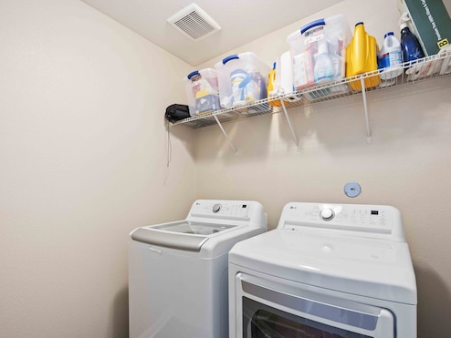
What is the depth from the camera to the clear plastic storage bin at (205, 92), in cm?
173.1
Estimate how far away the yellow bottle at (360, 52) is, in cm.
116.6
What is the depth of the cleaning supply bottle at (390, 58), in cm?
114.4
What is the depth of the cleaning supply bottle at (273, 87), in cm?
149.3
